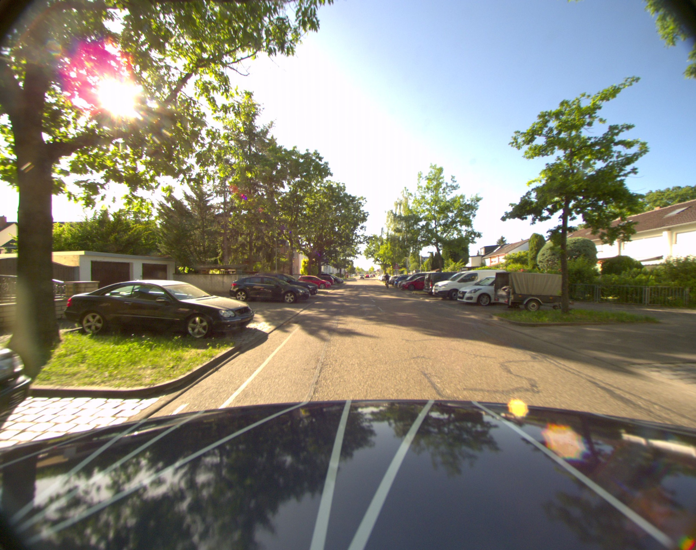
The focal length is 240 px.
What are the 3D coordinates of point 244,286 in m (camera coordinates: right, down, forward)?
(-5.76, 0.47, 13.45)

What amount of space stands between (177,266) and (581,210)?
78.7 ft

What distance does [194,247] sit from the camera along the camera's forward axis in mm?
18913

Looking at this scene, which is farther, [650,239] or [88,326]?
[650,239]

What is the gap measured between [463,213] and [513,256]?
22.0 meters

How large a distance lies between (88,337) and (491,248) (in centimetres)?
6974

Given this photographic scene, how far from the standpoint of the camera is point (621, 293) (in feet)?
39.4

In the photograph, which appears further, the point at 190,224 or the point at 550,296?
the point at 190,224

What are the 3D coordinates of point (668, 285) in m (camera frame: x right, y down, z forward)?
(14.84, 0.37, 11.37)

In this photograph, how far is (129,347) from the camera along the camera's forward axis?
5197 millimetres

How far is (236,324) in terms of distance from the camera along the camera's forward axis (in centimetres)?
635

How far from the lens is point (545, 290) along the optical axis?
9.88 metres

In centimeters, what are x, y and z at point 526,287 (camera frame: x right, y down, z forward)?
(723, 38, 995)

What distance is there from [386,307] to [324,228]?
17952 millimetres

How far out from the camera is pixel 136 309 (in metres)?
6.01

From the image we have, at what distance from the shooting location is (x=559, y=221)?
8170 millimetres

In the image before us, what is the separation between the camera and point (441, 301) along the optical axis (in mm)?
14487

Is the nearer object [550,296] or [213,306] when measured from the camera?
[213,306]

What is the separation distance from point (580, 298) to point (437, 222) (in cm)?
962

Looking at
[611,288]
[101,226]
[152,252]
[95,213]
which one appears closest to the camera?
[95,213]

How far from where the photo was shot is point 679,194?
3909 centimetres

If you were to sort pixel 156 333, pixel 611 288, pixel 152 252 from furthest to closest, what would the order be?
pixel 152 252
pixel 611 288
pixel 156 333

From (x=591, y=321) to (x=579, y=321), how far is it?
0.43 meters
